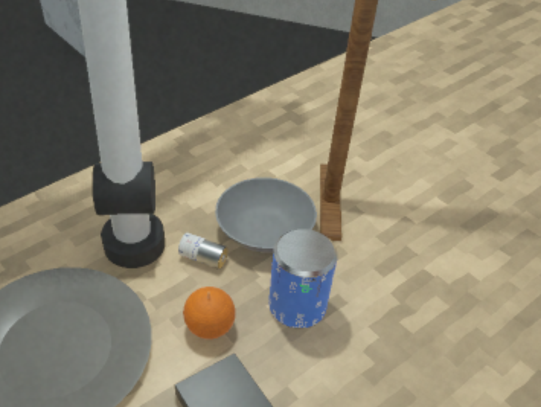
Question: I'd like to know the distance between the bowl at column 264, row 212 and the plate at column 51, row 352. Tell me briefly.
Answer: Around 14.3in.

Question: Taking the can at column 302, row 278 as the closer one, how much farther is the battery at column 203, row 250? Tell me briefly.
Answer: 4.6in behind.

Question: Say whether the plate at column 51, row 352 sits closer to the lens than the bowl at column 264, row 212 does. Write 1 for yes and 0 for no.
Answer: 1

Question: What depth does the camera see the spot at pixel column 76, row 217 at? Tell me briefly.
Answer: It's about 33.1in away.

